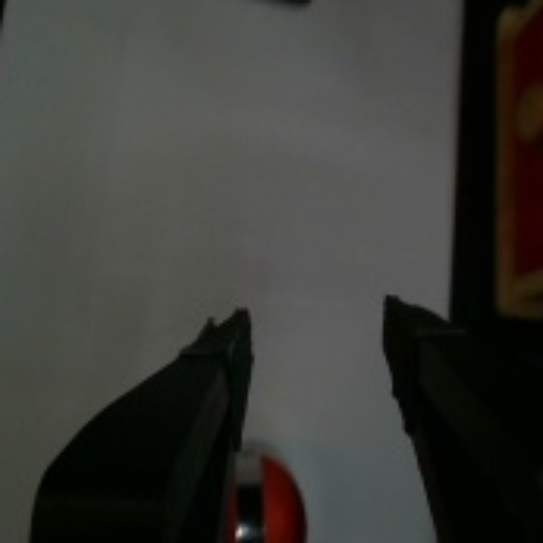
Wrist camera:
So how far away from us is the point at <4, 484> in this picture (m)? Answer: 0.246
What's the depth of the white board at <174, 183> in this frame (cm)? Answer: 26.8
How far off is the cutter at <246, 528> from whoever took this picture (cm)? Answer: 19.9
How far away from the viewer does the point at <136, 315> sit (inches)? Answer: 10.2
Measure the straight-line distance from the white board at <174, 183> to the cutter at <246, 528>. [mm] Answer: 140
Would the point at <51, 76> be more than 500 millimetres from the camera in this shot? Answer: no
